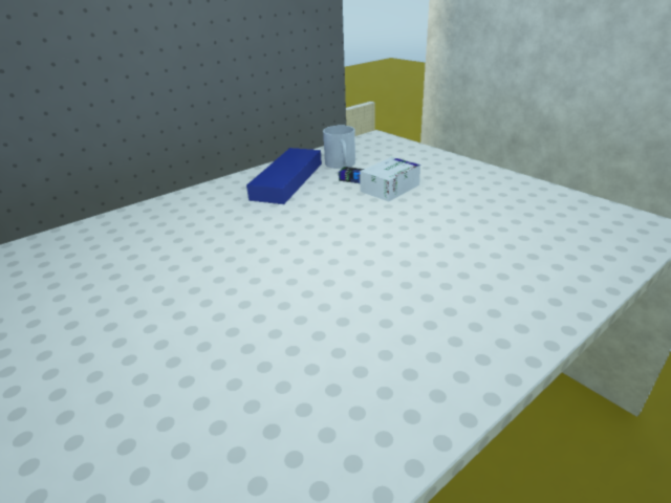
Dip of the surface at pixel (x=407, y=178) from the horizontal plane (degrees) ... 89
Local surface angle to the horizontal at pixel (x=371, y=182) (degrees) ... 90
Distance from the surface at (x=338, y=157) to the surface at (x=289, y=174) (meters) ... 0.166
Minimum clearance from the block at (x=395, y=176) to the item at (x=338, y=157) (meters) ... 0.098
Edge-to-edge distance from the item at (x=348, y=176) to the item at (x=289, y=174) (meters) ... 0.077
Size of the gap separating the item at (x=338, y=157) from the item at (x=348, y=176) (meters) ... 0.016
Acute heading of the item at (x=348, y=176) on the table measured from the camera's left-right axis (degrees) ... 24
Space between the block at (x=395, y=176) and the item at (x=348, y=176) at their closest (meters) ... 0.019
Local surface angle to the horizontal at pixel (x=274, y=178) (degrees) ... 0
